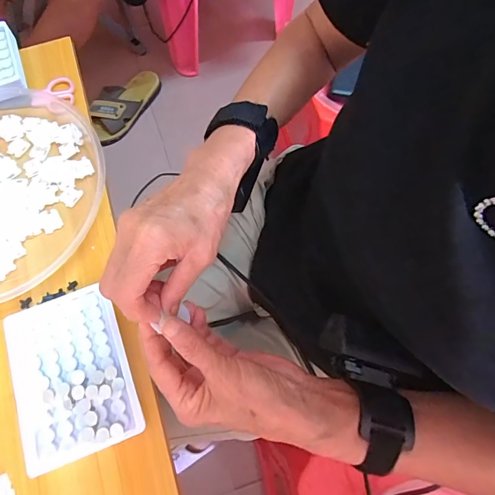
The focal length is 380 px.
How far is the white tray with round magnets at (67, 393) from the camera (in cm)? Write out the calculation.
Endpoints: (44, 301), (87, 456)
Actual size ≈ 14.0 cm
Size in the image = √((87 - 44)² + (456 - 301)²) = 161 px
Depth = focal length × actual size / size in the image = 380 × 14.0 / 161 = 33.0 cm
